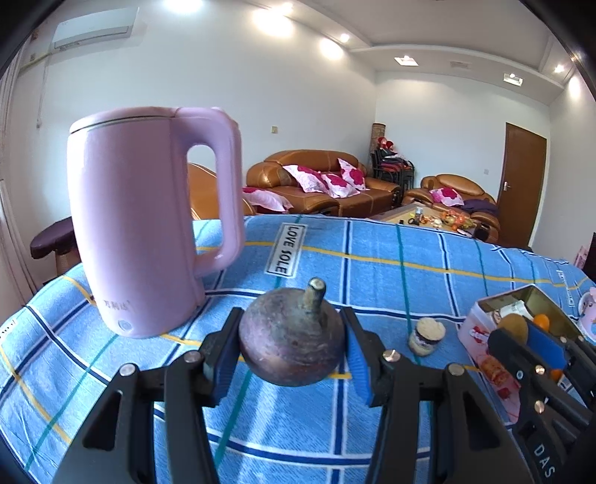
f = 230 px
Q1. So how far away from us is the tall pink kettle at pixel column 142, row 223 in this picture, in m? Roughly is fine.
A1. Approx. 0.16 metres.

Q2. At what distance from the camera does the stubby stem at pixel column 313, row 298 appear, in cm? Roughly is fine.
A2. Approx. 8 centimetres.

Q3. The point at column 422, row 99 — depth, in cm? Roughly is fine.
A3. Approx. 294 centimetres.

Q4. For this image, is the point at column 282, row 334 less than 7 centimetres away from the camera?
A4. No.

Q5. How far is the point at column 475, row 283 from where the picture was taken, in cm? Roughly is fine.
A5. Approx. 26 centimetres.

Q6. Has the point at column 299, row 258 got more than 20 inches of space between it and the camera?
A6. No.

